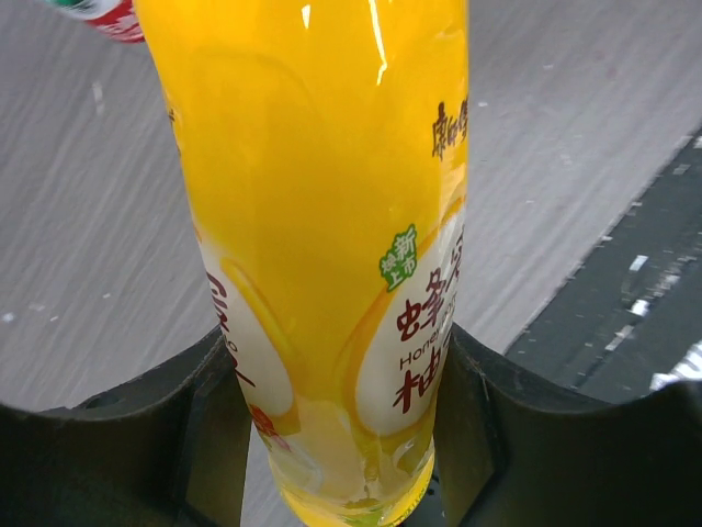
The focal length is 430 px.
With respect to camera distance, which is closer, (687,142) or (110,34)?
(110,34)

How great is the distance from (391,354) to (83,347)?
374mm

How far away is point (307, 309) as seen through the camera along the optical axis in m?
0.074

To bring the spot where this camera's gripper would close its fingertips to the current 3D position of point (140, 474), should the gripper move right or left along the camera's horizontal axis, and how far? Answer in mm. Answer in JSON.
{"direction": "left", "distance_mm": 27}

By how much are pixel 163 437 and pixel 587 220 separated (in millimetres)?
318

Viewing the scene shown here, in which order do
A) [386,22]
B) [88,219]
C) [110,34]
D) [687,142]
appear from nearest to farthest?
1. [386,22]
2. [110,34]
3. [687,142]
4. [88,219]

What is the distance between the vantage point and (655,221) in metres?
0.304

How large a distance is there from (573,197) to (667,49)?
0.111 m

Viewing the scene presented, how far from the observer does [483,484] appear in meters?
0.080

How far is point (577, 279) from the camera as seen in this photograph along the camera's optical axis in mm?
316

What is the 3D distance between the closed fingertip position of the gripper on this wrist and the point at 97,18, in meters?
0.225

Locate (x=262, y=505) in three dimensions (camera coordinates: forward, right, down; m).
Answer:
(0.375, -0.078, 0.210)

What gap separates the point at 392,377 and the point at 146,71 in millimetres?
334

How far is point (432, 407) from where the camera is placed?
0.367 feet

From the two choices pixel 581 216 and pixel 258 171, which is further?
pixel 581 216

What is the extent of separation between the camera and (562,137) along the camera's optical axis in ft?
0.989

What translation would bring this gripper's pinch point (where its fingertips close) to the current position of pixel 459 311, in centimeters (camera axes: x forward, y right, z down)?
(18.0, 8.5, 1.6)

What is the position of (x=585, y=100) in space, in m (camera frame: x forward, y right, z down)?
(0.296, 0.162, -0.115)

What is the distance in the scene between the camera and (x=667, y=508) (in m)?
0.039

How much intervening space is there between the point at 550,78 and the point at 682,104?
90mm

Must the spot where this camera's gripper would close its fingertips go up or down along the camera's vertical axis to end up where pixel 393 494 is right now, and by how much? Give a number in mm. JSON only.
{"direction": "down", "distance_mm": 50}

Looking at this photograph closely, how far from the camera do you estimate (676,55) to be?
0.286 meters

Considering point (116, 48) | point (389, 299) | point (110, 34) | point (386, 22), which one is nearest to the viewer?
point (386, 22)

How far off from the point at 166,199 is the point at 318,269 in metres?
0.308

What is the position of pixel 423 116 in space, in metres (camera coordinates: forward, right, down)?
(0.062, 0.010, -0.022)

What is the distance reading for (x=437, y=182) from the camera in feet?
0.228

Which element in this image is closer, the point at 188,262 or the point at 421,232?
the point at 421,232
